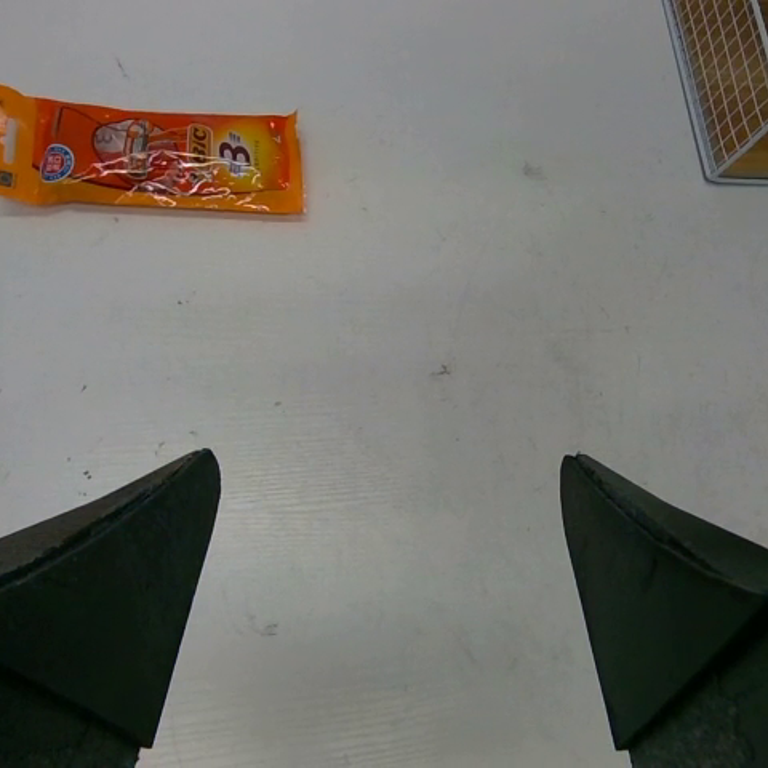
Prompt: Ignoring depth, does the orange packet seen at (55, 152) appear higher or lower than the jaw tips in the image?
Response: higher

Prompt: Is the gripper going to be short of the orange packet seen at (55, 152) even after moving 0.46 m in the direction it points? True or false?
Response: false

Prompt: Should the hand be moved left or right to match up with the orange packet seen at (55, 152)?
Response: left

